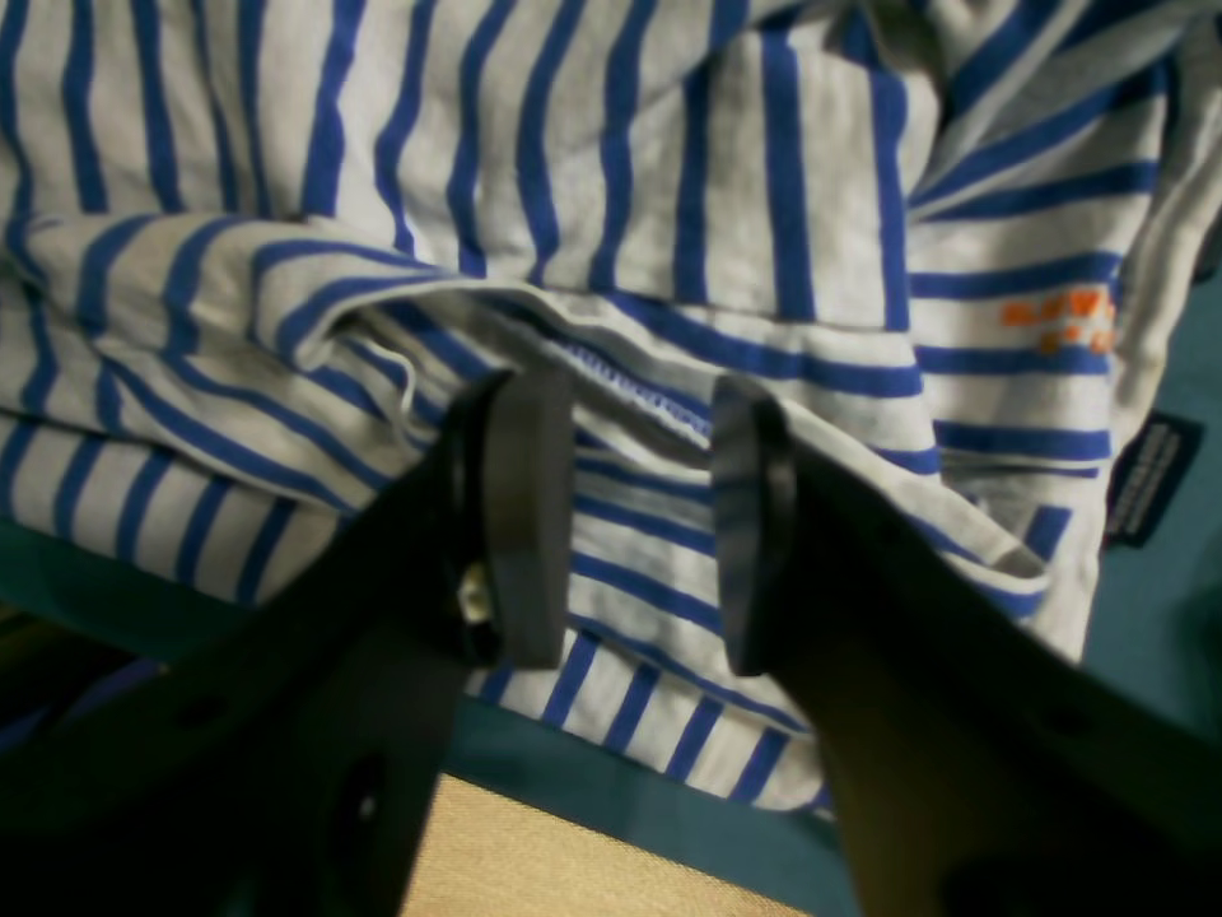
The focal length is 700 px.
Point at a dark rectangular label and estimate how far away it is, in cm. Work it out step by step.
Pixel: (1148, 479)
Edge pixels: (1110, 545), (1180, 417)
Size in the image = sqrt((1180 - 1110)**2 + (545 - 417)**2) = 146 px
Real size ~ 3.4 cm
Distance from the camera = focal length * real size / size in the image = 700 * 3.4 / 146 = 16.3 cm
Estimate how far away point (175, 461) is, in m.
0.177
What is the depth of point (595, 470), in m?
0.143
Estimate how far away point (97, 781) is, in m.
0.046
